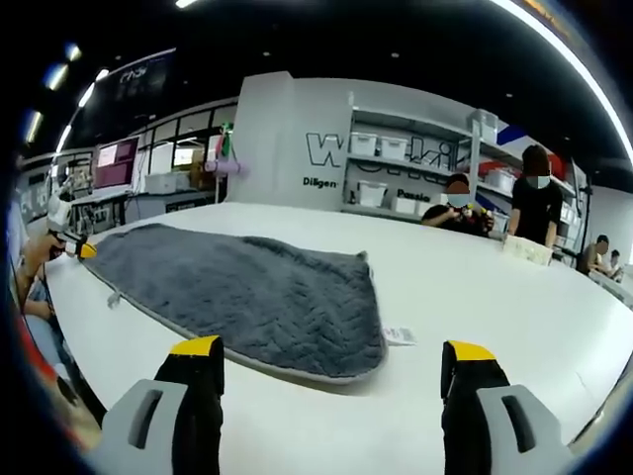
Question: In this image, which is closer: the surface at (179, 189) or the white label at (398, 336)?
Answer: the white label at (398, 336)

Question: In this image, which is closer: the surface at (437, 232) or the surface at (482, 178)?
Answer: the surface at (437, 232)

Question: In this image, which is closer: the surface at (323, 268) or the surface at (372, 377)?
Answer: the surface at (372, 377)

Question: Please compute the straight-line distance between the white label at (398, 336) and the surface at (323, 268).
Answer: I'd say 0.18 m.

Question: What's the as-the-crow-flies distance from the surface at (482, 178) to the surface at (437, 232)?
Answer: ~2.34 m

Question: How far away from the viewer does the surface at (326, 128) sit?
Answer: That's 2.59 m.

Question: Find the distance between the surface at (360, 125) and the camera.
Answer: Looks like 2.49 m.

